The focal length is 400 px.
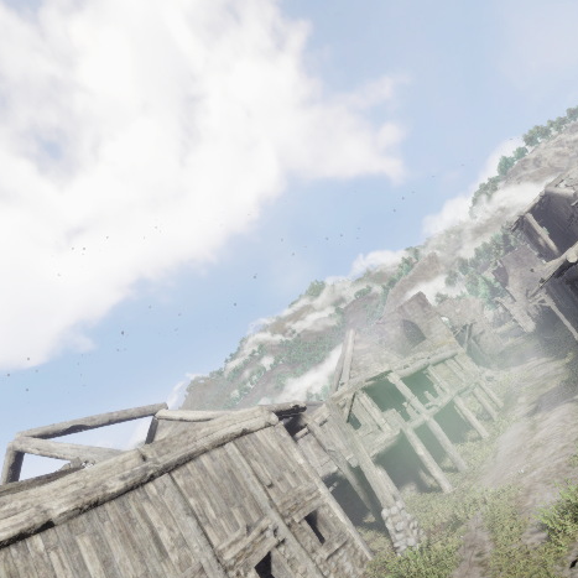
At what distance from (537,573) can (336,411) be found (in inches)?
272

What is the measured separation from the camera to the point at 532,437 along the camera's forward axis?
13500mm

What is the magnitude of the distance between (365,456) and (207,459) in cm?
463

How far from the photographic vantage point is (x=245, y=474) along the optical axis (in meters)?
11.0

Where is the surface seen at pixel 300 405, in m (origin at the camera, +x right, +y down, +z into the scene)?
(0.50, 4.54, 15.08)

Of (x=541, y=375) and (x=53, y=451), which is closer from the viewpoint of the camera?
(x=53, y=451)

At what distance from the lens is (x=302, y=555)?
401 inches

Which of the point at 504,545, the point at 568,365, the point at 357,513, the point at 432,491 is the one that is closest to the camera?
the point at 504,545

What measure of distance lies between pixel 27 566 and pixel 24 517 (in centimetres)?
78

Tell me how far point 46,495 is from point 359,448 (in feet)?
25.6

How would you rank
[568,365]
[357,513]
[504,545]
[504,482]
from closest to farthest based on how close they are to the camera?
[504,545]
[504,482]
[357,513]
[568,365]

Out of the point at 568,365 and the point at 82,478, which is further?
the point at 568,365

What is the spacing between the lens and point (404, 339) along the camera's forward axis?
38.0 metres

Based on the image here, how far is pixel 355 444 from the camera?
1173 centimetres

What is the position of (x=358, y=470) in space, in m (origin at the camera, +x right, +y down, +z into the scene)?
(3.20, 8.30, 17.35)

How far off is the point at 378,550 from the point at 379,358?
498 inches

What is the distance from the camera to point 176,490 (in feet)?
30.8

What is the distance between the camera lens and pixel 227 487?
10446mm

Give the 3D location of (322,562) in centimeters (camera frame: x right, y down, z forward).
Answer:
(95, 756, 1053)

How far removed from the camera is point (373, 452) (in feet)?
50.9

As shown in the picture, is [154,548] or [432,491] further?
[432,491]

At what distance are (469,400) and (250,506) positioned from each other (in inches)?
1180

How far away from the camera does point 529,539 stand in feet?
23.0
